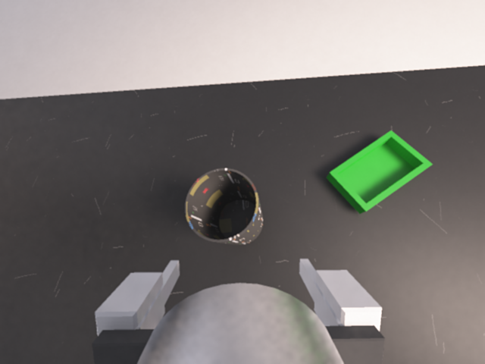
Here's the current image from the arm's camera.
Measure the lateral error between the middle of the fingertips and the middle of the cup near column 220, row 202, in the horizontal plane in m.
0.065
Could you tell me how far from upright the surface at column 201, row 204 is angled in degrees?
1
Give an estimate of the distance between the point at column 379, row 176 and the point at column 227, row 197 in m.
0.243
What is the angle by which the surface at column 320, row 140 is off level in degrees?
0
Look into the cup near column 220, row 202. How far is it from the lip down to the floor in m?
0.123
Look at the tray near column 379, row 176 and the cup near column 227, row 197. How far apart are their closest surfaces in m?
0.122
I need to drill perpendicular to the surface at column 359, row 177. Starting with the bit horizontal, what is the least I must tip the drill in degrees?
90
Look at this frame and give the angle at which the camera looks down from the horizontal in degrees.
68
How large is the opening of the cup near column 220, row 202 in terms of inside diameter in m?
0.075
